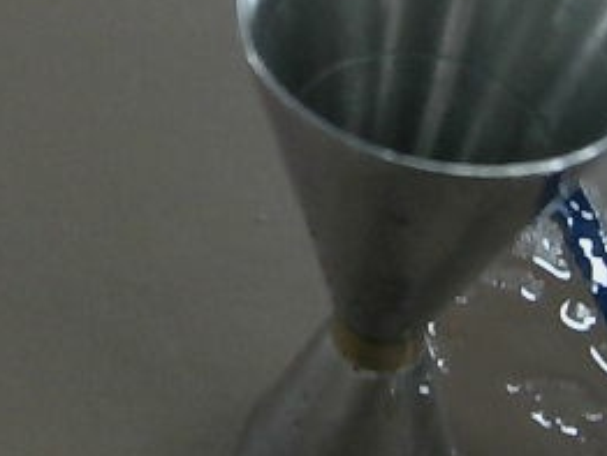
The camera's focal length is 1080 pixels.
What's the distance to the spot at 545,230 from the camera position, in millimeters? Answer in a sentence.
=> The distance from the camera to the spot at 545,230 is 250 mm.
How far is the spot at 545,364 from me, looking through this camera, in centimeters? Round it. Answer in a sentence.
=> The spot at 545,364 lies at roughly 23 cm from the camera.
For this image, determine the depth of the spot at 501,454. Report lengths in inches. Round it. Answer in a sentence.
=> The spot at 501,454 sits 8 in from the camera.
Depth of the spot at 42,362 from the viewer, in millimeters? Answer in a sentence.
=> The camera sees the spot at 42,362 at a depth of 220 mm.
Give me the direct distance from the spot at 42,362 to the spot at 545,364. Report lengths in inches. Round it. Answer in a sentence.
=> Going straight from the spot at 42,362 to the spot at 545,364 covers 4 in.
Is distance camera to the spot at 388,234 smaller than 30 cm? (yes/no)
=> yes
